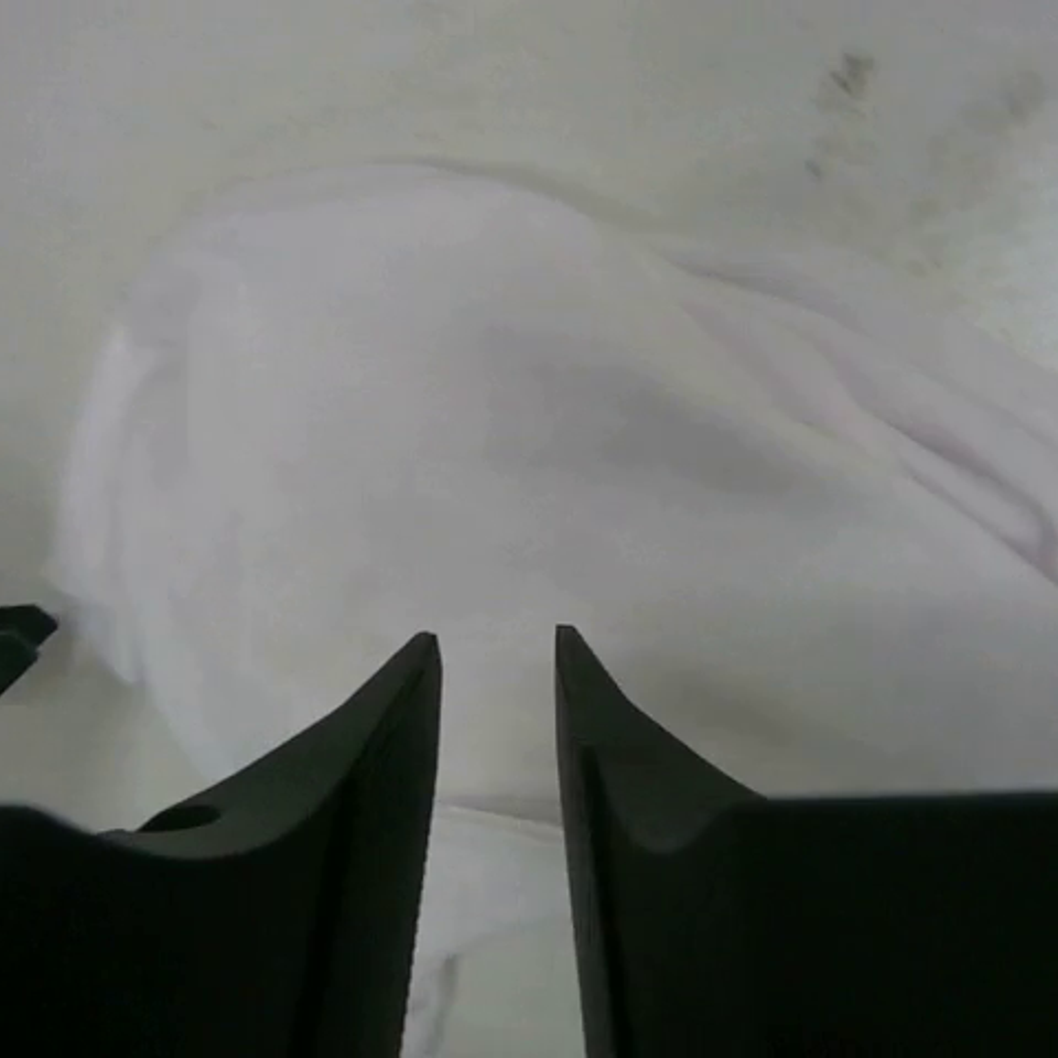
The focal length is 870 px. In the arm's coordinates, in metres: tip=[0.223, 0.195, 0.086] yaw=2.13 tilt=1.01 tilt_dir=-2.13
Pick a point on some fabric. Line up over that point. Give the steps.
Fabric: at (404, 397)
Spot straight below the gripper: (663, 616)
Error right in the picture ≈ -0.075 m
Error up in the picture ≈ 0.057 m
Picture right, in the arm's axes = (cos(yaw), sin(yaw)) = (cos(2.13), sin(2.13)) = (-0.531, 0.848)
Picture up, in the arm's axes = (-sin(yaw), cos(yaw)) = (-0.848, -0.531)
Move = error right × picture right + error up × picture up = -0.075 × (-0.531, 0.848) + 0.057 × (-0.848, -0.531) = (-0.009, -0.094) m
Target = tip + move = (0.223, 0.195) + (-0.009, -0.094) = (0.214, 0.101) m
Length of the move = √((-0.009)² + (-0.094)²) = 0.094 m
Lined up before the move (within 0.02 m)? 0.094 ≥ 0.02, so no
